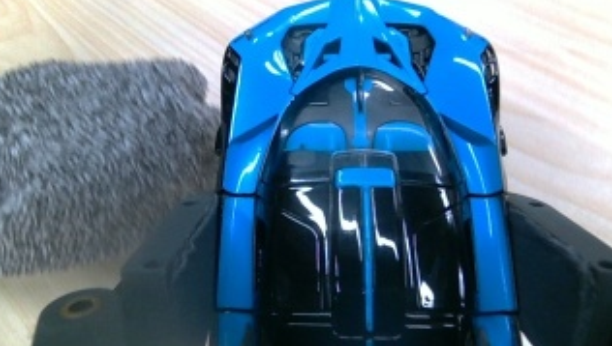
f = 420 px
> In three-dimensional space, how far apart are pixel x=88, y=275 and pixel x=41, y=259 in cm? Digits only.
5.3
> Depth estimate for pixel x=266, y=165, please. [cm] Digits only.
8.4
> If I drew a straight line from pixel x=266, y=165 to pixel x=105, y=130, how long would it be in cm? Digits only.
7.6
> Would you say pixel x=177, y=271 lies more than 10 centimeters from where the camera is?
Nope
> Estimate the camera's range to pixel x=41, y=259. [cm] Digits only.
14.5
